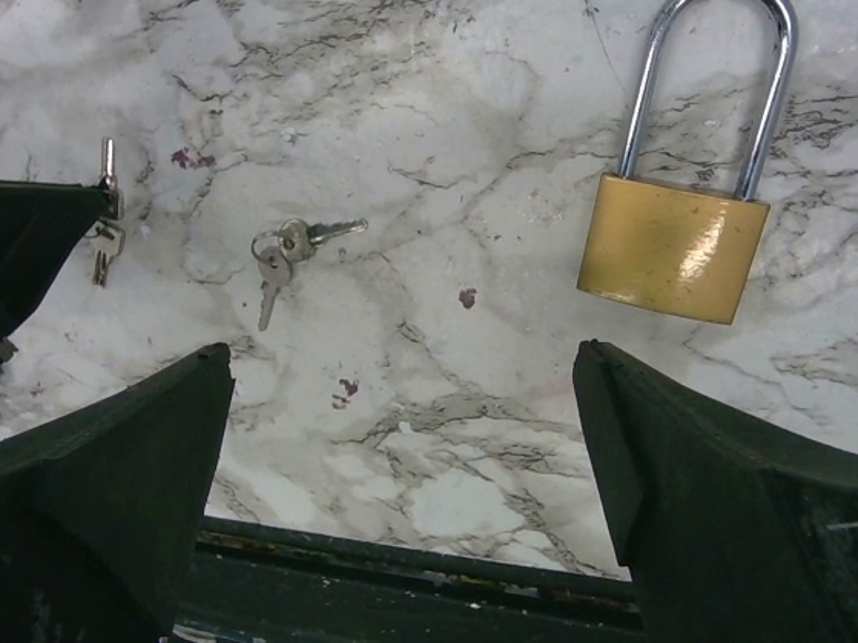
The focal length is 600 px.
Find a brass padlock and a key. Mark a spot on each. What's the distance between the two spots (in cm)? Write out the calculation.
Brass padlock: pixel (668, 250), depth ≈ 21.2 cm
Key: pixel (273, 266), depth ≈ 28.4 cm
Gap in the image plane ≈ 15.8 cm
Depth gap = 28.4 - 21.2 = 7.2 cm
Distance = √(gap in the image plane² + depth gap²) = √(15.8² + 7.2²) = 17.4 cm
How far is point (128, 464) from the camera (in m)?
0.096
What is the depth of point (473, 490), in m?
0.290
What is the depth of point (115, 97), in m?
0.286
